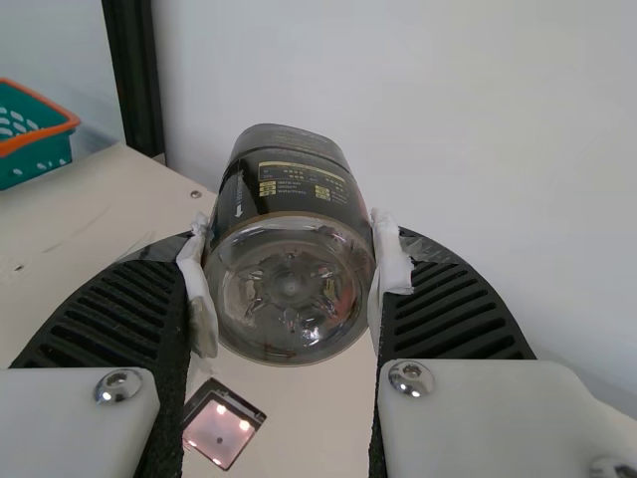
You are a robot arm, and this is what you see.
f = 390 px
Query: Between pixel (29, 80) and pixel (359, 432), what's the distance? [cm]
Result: 81.0 centimetres
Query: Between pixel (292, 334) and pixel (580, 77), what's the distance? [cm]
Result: 31.9 centimetres
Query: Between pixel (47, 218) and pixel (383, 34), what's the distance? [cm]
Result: 41.6 centimetres
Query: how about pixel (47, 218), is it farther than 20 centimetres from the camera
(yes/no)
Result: yes
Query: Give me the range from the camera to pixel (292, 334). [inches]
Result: 4.7 inches
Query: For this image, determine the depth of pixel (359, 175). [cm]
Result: 44.9 centimetres
